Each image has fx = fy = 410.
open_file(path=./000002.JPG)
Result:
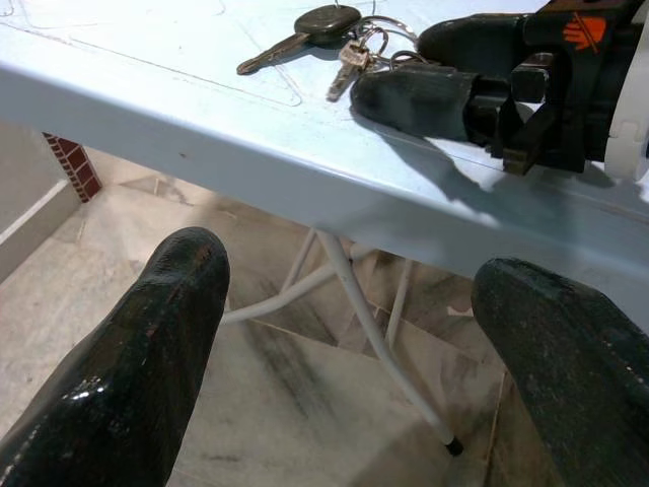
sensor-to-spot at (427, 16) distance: 26.2cm
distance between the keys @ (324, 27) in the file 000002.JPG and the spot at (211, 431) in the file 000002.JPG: 79.0cm
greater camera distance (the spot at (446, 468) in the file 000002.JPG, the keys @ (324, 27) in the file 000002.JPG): the spot at (446, 468) in the file 000002.JPG
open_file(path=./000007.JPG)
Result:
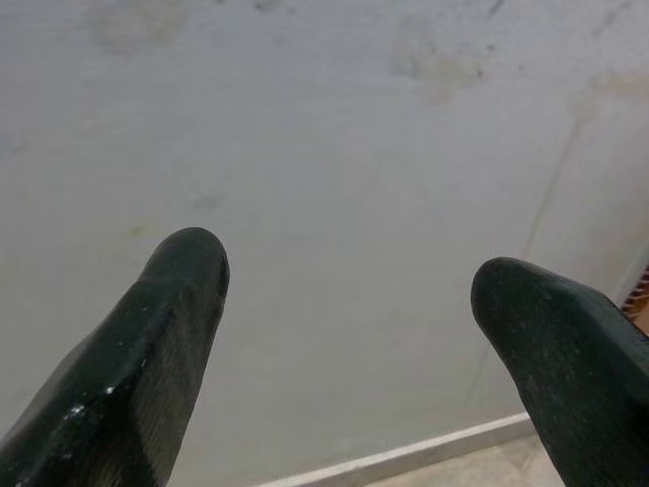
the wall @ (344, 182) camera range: 44.6cm
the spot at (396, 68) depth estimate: 40.0cm
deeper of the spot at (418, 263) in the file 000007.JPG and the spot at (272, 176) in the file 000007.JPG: the spot at (418, 263) in the file 000007.JPG
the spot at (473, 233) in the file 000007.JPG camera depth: 56.0cm
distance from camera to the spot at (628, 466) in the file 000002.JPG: 5.8cm
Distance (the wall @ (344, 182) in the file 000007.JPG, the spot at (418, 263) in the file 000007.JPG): 17.4cm
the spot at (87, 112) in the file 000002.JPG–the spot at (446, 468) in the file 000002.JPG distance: 86.7cm
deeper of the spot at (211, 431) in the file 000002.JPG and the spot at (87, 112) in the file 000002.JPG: the spot at (211, 431) in the file 000002.JPG
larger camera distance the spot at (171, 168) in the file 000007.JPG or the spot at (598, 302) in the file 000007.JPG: the spot at (171, 168) in the file 000007.JPG
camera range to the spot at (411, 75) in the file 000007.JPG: 41.0cm
